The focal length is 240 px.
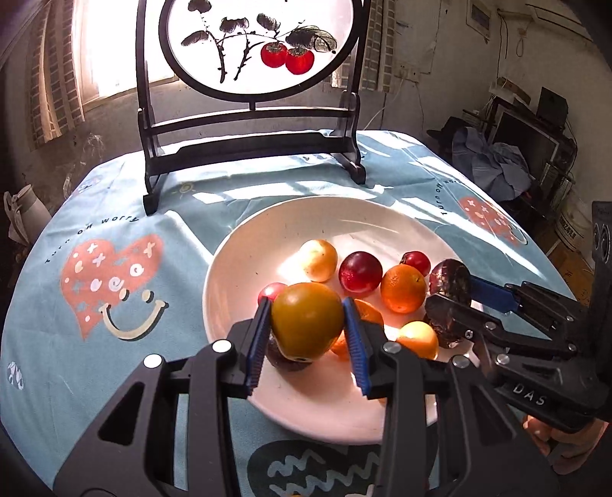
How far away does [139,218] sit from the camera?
0.881ft

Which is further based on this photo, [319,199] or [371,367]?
[319,199]

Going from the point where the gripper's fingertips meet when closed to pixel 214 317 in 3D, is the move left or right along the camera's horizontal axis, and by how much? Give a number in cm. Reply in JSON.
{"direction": "left", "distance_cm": 6.7}

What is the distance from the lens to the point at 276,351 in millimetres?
142

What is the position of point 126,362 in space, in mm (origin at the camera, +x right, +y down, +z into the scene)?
(-154, 103, 137)

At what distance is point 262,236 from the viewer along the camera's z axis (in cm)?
23.8

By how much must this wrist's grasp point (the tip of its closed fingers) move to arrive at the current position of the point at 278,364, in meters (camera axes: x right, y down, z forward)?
(-0.019, 0.049, 0.015)

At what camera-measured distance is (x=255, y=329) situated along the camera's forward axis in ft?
0.293

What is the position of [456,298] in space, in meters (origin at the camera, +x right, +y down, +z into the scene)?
(0.098, 0.036, 0.127)

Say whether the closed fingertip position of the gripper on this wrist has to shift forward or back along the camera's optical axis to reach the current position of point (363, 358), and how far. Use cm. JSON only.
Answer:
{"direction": "back", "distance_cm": 5.8}

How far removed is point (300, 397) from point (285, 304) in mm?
86

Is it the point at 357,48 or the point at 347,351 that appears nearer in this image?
the point at 347,351

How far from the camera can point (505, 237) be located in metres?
0.291

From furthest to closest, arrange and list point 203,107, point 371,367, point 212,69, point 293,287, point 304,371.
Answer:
point 203,107, point 212,69, point 304,371, point 293,287, point 371,367

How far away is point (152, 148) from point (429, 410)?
1.488ft

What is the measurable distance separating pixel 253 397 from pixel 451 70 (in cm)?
154.0

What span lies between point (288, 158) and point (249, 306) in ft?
1.042

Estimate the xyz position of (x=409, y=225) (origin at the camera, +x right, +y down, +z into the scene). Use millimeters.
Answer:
(124, -20, 265)

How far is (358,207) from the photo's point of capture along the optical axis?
28.0 cm

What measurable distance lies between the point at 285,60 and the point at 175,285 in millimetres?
329

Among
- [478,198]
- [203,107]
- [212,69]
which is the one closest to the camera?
[212,69]

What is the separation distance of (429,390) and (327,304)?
2.35 inches

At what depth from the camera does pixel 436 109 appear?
1014 mm

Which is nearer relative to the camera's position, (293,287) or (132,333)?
(293,287)

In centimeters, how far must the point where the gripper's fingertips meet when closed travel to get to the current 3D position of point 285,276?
9.3

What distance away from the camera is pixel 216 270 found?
186 millimetres

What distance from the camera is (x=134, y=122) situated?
26.22 inches
